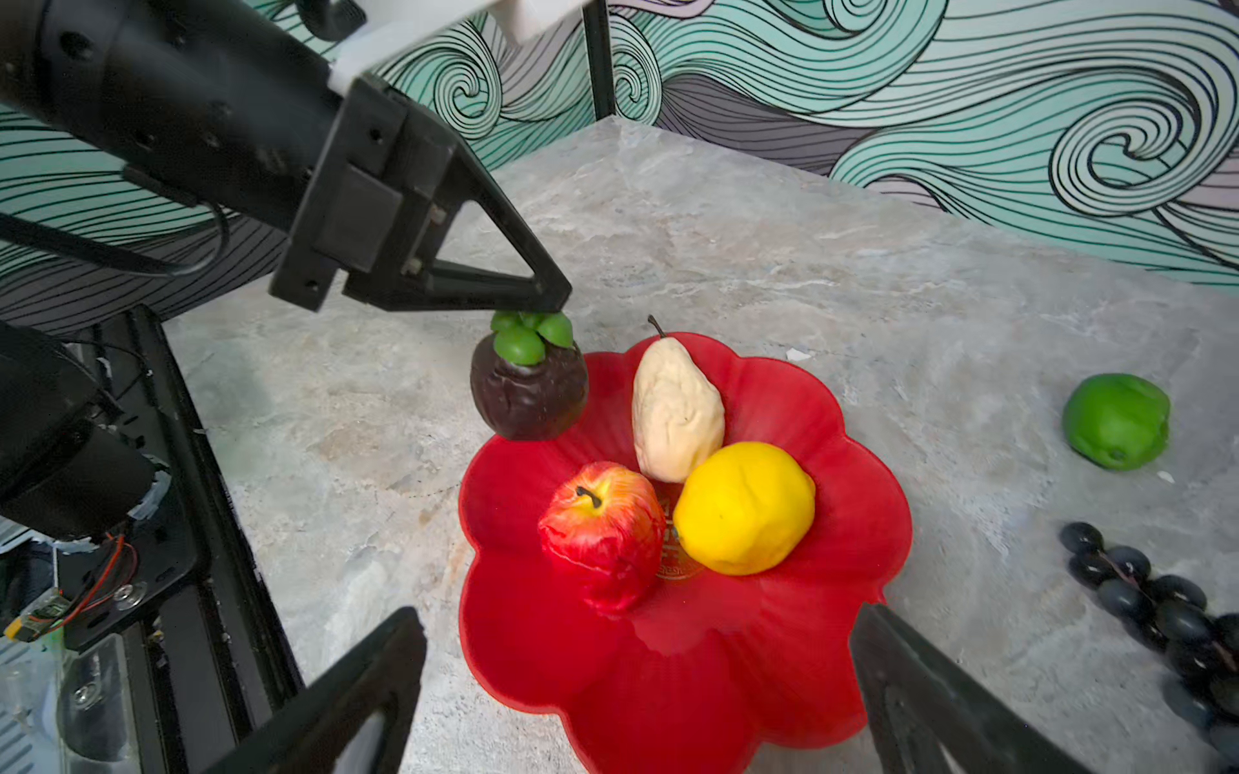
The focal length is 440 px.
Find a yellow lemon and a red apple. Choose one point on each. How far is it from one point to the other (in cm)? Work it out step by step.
Yellow lemon: at (742, 517), depth ~ 23.5 cm
Red apple: at (604, 520), depth ~ 22.3 cm
Gap in the image plane ~ 7.3 cm
Depth gap = 23.5 - 22.3 = 1.2 cm
Straight-line distance = sqrt(gap in the image plane**2 + depth gap**2) = sqrt(7.3**2 + 1.2**2) = 7.4 cm
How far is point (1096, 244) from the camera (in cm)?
45.9
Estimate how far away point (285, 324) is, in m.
0.466
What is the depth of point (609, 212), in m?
0.575
